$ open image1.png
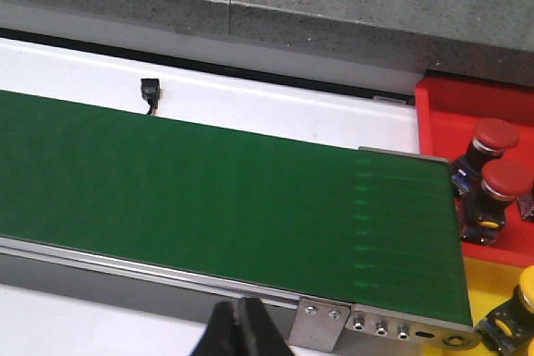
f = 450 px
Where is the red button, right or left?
right

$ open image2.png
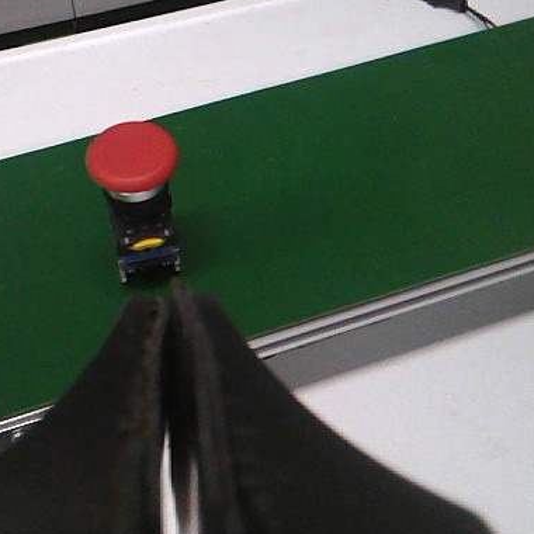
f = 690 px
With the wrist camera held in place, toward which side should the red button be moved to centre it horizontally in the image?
right

